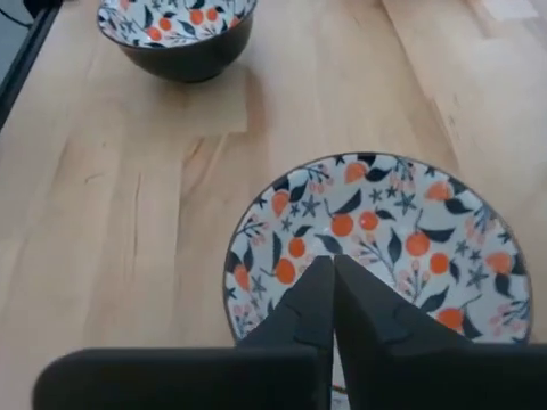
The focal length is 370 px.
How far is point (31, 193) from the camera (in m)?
0.25
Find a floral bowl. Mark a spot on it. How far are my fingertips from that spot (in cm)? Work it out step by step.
Where the fingertips would meet: at (335, 271), depth ≈ 10.9 cm
Floral bowl: at (368, 205), depth ≈ 19.5 cm
Ahead = object depth - fingertip depth = 19.5 - 10.9 = 8.6 cm
Right of the fingertips ≈ 2.6 cm
Down from the fingertips ≈ -2.0 cm
Total distance = √(ahead² + right² + down²) = √(8.6² + 2.6² + (-2.0)²) = 9.2 cm
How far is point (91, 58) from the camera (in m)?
0.34
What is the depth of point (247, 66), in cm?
31.6
